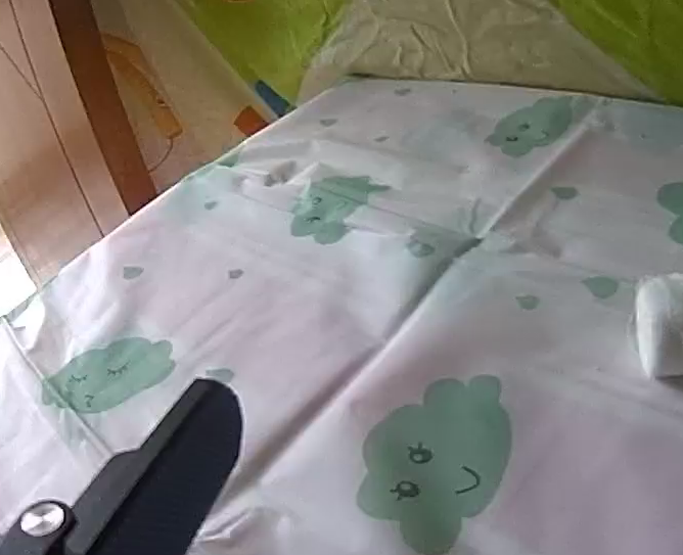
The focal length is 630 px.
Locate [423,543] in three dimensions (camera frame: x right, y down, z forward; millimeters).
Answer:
(20, 77, 169)

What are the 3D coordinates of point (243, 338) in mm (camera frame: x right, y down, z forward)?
(-42, 26, 262)

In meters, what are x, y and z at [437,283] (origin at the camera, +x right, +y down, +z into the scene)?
(0.039, 0.003, 0.255)

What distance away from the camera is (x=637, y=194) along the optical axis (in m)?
0.269

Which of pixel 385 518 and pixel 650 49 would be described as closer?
pixel 385 518

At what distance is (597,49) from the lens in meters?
0.307

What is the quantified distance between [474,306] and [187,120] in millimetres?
540

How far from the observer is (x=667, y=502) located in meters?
0.153

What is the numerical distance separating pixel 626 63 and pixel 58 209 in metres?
0.784

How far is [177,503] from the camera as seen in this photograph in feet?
0.308

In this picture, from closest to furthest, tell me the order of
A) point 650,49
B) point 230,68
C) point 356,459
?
point 356,459
point 650,49
point 230,68

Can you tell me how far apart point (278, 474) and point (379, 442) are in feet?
0.117

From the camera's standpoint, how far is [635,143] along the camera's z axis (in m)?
0.302

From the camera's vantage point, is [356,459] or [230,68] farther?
[230,68]

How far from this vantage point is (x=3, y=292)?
211.0 cm

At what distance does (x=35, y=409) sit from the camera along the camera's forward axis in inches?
10.10

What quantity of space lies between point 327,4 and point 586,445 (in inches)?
14.25

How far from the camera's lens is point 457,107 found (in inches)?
15.15

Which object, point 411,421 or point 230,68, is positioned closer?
point 411,421

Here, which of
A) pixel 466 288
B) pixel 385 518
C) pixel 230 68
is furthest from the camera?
pixel 230 68

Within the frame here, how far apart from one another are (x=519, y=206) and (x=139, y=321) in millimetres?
189

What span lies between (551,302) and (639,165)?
112 millimetres

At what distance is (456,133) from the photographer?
0.358 metres
